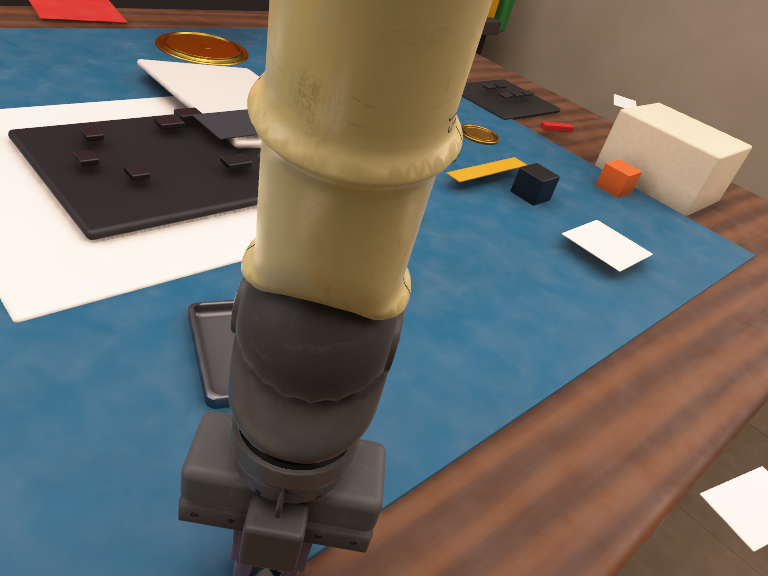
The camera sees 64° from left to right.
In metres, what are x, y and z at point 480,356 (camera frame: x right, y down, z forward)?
(0.104, 0.074, 0.658)

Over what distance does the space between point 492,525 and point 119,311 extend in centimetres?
39.6

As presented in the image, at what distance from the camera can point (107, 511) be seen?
433 millimetres

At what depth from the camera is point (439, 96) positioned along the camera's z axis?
0.576 feet

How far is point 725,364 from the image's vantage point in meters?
0.76

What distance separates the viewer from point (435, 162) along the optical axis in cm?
19.2

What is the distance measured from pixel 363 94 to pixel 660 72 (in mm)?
2505

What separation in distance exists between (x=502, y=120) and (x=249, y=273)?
3.698 feet

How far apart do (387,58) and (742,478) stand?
1.982 feet

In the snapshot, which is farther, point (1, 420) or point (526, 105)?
point (526, 105)

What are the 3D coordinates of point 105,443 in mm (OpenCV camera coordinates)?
(-217, 121, 476)

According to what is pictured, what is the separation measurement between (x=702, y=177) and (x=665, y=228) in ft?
0.40

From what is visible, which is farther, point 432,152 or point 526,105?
point 526,105

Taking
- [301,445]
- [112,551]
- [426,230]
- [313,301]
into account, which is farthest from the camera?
[426,230]

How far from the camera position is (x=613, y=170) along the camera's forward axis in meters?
1.08

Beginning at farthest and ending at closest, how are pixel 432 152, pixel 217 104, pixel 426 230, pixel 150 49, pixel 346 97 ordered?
pixel 150 49 > pixel 217 104 > pixel 426 230 > pixel 432 152 > pixel 346 97

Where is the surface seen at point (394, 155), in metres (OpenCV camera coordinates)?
(0.003, -0.040, 0.183)

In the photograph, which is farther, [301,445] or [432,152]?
[301,445]

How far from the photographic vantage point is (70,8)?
1.23m

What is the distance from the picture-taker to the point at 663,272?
0.90 metres

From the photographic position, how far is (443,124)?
0.19 metres

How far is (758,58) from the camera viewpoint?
2.07 metres

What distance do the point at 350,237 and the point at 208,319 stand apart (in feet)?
1.44
